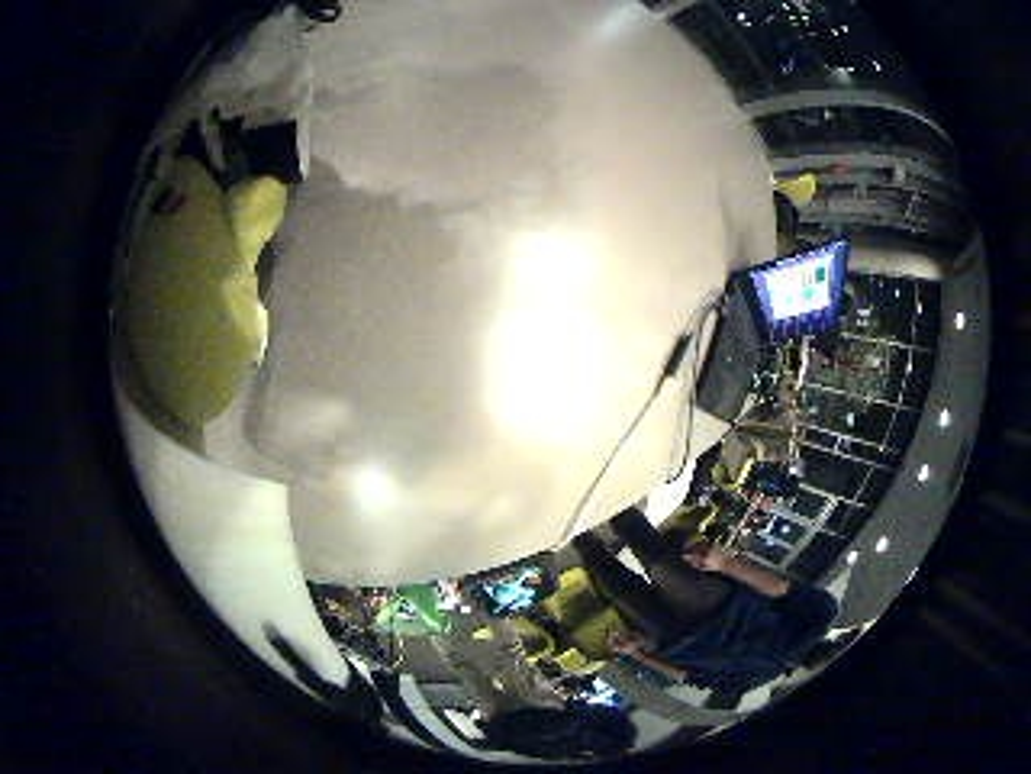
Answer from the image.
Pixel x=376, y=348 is 0 millimeters above the work surface.
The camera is 165 millimeters above the work surface.
